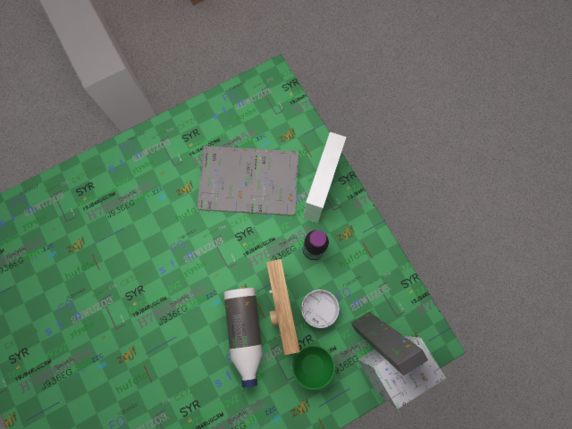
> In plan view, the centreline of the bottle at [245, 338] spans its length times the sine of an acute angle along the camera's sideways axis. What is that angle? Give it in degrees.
8°
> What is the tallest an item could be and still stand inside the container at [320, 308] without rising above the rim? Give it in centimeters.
2.6 cm
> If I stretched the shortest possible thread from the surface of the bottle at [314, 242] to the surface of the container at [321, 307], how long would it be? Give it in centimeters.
6.3 cm
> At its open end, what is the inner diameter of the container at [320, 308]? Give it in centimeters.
7.2 cm
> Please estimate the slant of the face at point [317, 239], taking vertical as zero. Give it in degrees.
90°
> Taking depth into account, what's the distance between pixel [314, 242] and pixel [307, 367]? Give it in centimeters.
26.4 cm
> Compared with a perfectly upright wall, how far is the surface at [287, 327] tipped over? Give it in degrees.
90°
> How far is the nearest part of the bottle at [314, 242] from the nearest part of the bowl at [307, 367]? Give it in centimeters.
16.9 cm
